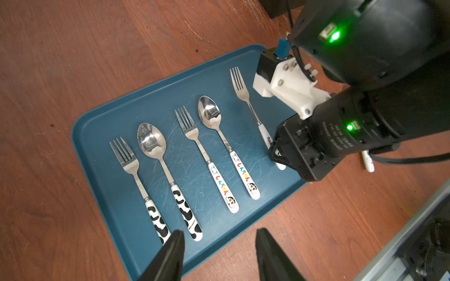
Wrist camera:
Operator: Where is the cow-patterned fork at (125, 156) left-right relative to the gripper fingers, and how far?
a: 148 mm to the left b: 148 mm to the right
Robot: a
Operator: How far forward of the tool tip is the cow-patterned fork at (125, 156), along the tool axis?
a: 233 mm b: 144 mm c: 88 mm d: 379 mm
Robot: b
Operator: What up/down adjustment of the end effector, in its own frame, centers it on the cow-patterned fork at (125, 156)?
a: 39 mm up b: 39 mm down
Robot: b
